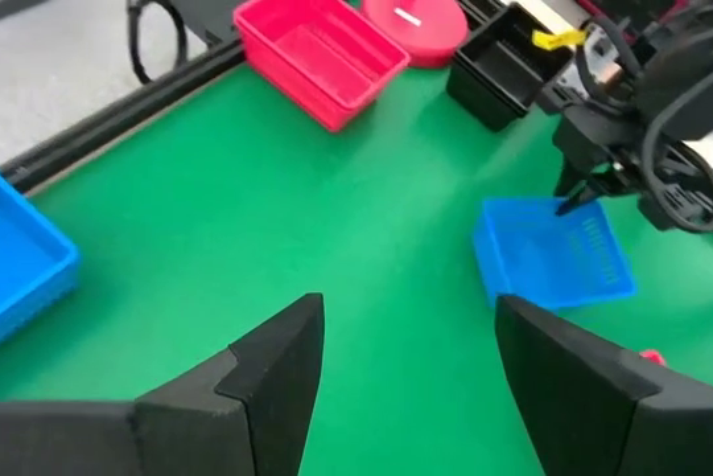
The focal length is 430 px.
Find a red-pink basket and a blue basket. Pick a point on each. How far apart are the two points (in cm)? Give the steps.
Red-pink basket: pixel (320, 52), depth ≈ 49.8 cm
Blue basket: pixel (551, 259), depth ≈ 48.1 cm
Gap in the image plane ≈ 35.7 cm
Depth gap = 49.8 - 48.1 = 1.7 cm
Straight-line distance = sqrt(gap in the image plane^2 + depth gap^2) = sqrt(35.7^2 + 1.7^2) = 35.7 cm
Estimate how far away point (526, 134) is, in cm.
55.3
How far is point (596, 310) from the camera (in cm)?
47.4
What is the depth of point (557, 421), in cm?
7.8
